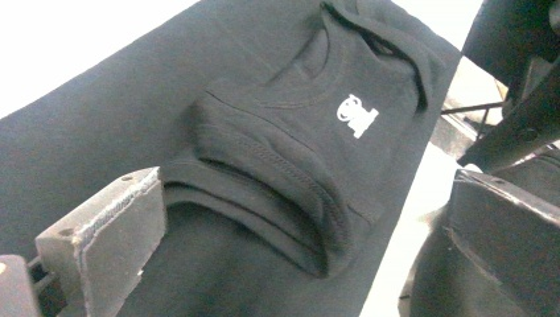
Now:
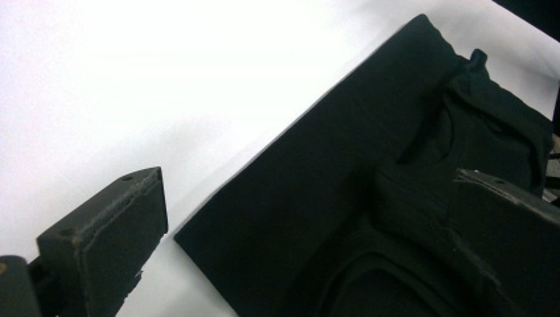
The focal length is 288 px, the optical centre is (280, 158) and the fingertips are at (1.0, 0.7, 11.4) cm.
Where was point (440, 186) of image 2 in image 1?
[295, 111]
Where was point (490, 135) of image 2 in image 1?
[371, 56]
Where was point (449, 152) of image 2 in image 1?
[319, 74]
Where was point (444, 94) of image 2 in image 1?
[323, 10]
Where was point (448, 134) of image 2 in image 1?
[321, 54]
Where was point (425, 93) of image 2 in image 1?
[313, 14]
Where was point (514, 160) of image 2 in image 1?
[396, 83]
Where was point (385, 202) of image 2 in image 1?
[205, 125]
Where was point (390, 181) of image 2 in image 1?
[220, 103]
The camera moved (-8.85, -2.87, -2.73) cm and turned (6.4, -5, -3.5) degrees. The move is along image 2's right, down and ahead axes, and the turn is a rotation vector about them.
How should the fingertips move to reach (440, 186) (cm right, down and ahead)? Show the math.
Same point in image 1: (295, 111)
Lens distortion: small
Without the rotation = (295, 111) rotated by (-6.4, 5, 3.5) degrees = (322, 145)
Shift in x = 322 - 440 = -118 px
Pixels from centre = 322 - 280 = 42 px
Depth = (focal length × move right - pixels from centre × move ahead) / shift = (288 × (-8.85) - 42 × (-2.73)) / (-118) = (-2548.8 - (-114.66)) / (-118) = -2434.14 / (-118) = 20.6 cm
Right of the camera = (x - centre x) × depth / focal length = (440 - 280) × 20.6 / 288 = 11.4 cm
Down from the camera = (y - centre y) × depth / focal length = (186 - 158) × 20.6 / 288 = 2.0 cm
From the fingertips = (right, down, depth) - fingertips = (11.4, 2.0, 20.6) - (1.0, 0.7, 11.4) = (10.4, 1.3, 9.2) cm
If I closed now, would that point be between the fingertips? no
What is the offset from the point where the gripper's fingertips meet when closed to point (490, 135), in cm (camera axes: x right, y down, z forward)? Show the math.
Same point in image 1: (371, 56)
Lens distortion: small
Without the rotation = (371, 56) rotated by (-6.4, 5, 3.5) degrees = (401, 95)
Shift in x = 401 - 490 = -89 px
Pixels from centre = 401 - 280 = 121 px
Depth = (focal length × move right - pixels from centre × move ahead) / shift = (288 × (-8.85) - 121 × (-2.73)) / (-89) = (-2548.8 - (-330.33)) / (-89) = -2218.47 / (-89) = 24.9 cm
Right of the camera ≈ 18.4 cm
Down from the camera ≈ -2.0 cm
From the fingertips = (right, down, depth) - fingertips = (18.4, -2.0, 24.9) - (1.0, 0.7, 11.4) = (17.4, -2.7, 13.5) cm
If I closed now, would that point be between the fingertips? no
